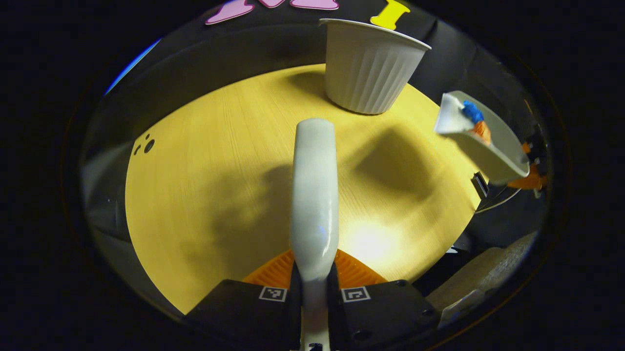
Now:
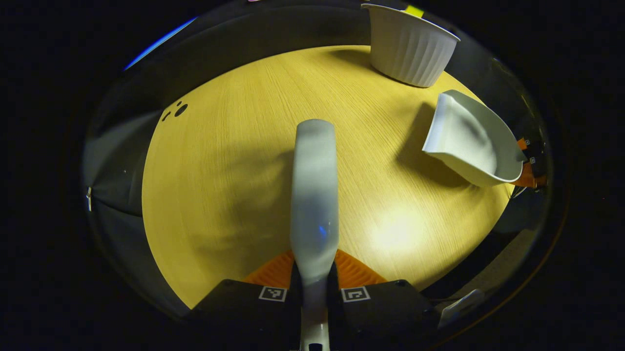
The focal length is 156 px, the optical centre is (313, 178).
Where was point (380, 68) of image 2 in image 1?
[332, 98]
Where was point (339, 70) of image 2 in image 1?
[291, 103]
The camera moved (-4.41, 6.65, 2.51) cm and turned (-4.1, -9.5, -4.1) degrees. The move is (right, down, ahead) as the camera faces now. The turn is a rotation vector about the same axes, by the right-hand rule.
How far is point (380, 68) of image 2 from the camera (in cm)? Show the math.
Match in image 1: (332, 98)
Lens distortion: too large to triangulate
Depth: about 24.8 cm
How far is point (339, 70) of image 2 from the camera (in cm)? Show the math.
Match in image 1: (291, 103)
Lens distortion: too large to triangulate
Depth: about 27.6 cm
